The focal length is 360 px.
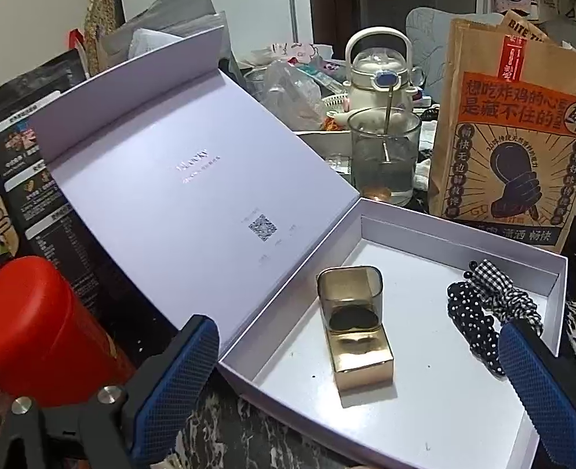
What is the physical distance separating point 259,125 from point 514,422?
361 millimetres

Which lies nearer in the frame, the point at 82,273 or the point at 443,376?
the point at 443,376

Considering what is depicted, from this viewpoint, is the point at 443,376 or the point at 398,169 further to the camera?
the point at 398,169

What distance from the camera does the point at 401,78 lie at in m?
0.426

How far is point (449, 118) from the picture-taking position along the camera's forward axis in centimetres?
26.3

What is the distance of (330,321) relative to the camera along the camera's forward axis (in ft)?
0.823

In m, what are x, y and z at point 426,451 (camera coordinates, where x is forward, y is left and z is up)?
(0.212, -0.093, -0.162)

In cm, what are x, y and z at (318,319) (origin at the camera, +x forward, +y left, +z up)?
(32.3, -2.7, -7.9)

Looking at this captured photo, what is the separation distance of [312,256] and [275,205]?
56 mm

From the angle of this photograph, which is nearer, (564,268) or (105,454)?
(105,454)

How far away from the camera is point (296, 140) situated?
1.190 feet

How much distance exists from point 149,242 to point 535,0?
6.807 ft

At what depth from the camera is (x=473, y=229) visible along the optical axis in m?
0.301

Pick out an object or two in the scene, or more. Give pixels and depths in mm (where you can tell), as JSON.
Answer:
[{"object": "brown paper bag", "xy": [519, 138], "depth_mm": 252}, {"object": "spoon", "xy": [385, 155], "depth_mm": 423}, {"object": "red canister", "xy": [37, 336]}]

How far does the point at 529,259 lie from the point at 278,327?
23.9 centimetres

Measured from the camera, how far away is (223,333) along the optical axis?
25.4cm

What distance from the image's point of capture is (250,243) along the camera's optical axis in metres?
0.294

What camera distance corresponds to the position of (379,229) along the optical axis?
0.369 metres
